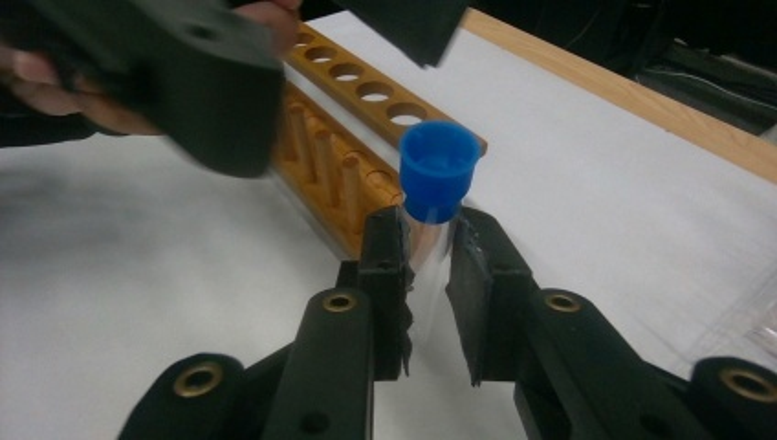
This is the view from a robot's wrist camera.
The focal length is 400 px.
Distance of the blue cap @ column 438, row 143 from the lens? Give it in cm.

7

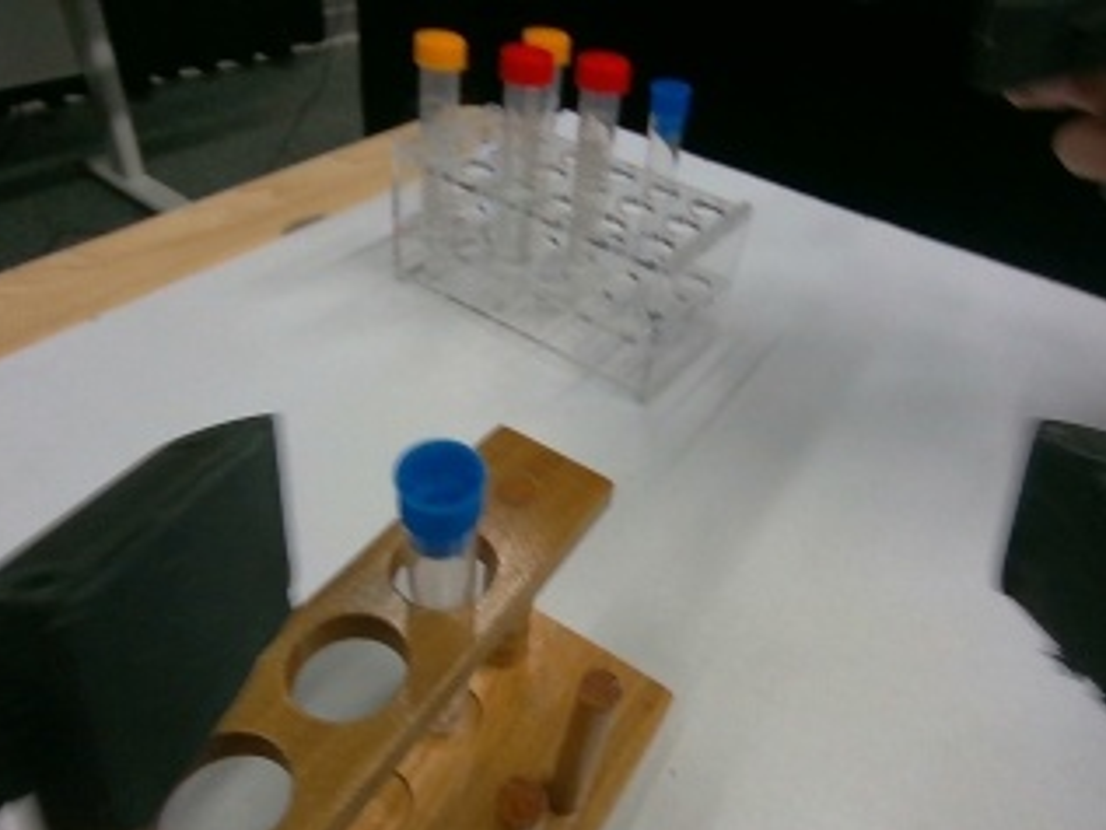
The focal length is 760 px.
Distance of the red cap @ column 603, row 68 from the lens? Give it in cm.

31

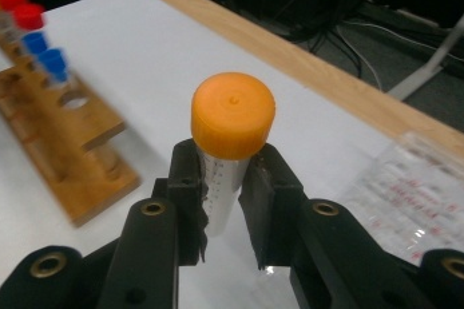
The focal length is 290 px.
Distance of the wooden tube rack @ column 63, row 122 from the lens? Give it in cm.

21

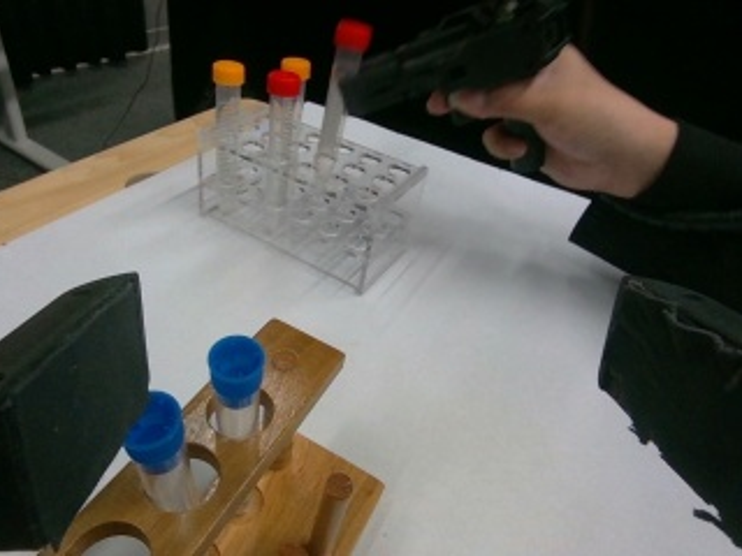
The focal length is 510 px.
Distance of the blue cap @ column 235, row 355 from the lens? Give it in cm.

15

